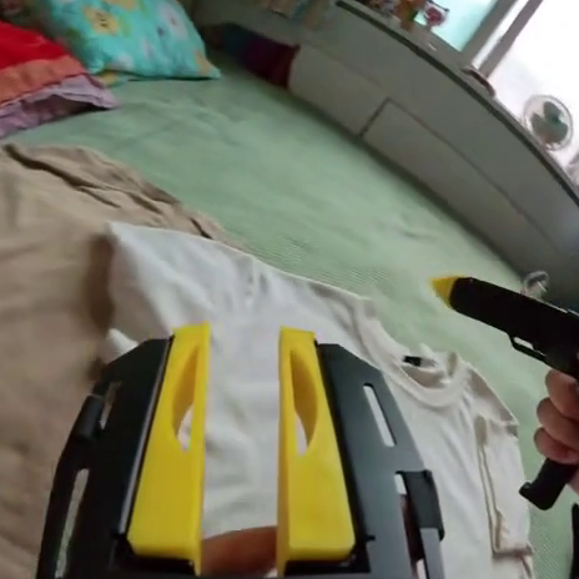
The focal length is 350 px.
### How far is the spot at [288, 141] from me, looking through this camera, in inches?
38.1 in, roughly.

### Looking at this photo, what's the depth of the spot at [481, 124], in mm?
Depth: 1449 mm.

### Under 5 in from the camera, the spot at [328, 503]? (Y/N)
Y

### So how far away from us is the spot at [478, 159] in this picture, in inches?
About 60.1 in from the camera.

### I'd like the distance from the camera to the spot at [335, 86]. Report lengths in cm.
Roughly 149.4 cm.

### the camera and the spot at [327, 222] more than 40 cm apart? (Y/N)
Y

